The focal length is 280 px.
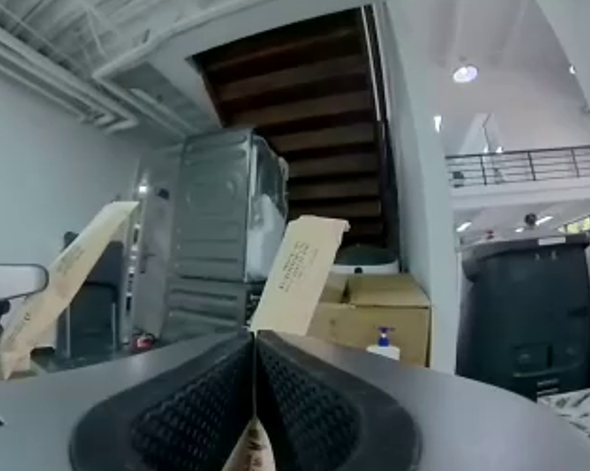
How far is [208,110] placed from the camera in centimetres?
226.6

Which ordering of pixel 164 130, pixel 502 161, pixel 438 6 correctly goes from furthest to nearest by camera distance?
pixel 502 161
pixel 438 6
pixel 164 130

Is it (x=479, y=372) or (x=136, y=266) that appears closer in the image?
(x=479, y=372)

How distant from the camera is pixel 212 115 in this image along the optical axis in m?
2.324

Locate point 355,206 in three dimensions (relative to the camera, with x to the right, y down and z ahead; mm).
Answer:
(571, -267, 2671)

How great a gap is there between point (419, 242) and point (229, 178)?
3.242 feet

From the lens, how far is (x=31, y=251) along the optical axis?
1694 millimetres

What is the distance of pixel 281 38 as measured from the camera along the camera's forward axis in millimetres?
1636

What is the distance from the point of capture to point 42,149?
5.706ft

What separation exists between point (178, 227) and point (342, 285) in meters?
0.913

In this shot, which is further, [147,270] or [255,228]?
[147,270]

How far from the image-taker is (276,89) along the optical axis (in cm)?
188.8

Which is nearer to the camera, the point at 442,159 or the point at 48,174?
the point at 442,159

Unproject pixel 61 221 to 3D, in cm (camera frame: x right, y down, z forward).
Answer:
(-194.4, -5.5, 194.0)

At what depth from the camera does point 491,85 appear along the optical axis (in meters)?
4.506

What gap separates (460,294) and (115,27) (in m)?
2.593

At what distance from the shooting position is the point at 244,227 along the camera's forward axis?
1.364 m

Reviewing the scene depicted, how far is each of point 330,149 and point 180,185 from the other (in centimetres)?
132.9

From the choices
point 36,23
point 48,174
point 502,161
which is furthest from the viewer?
point 502,161

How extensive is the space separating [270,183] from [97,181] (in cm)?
184.7

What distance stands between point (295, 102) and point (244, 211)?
1.155 m

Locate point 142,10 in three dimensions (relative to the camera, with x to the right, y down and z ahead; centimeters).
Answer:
(-101.1, -148.9, 137.4)

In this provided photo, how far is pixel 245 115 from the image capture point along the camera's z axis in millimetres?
2162
